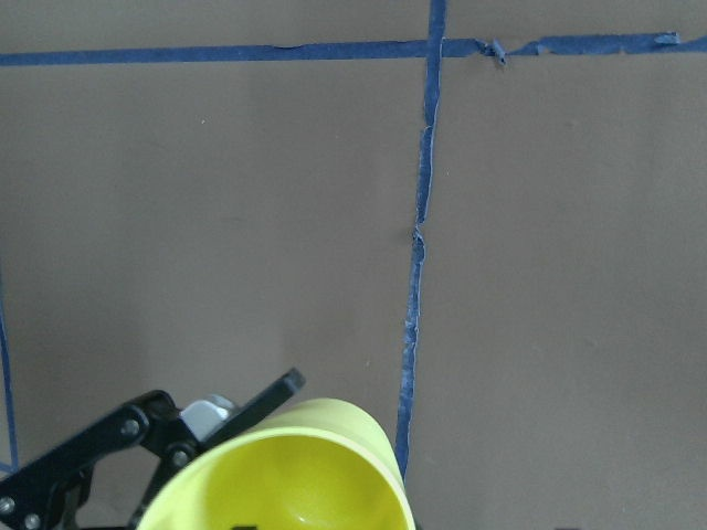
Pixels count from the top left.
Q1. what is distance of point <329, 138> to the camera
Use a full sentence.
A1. From the viewpoint of this photo, point <329, 138> is 13.2 in away.

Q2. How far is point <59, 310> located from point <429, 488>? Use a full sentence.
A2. A straight line from point <59, 310> to point <429, 488> would be 13.7 in long.

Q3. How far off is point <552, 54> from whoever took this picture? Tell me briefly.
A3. The depth at point <552, 54> is 11.1 in.

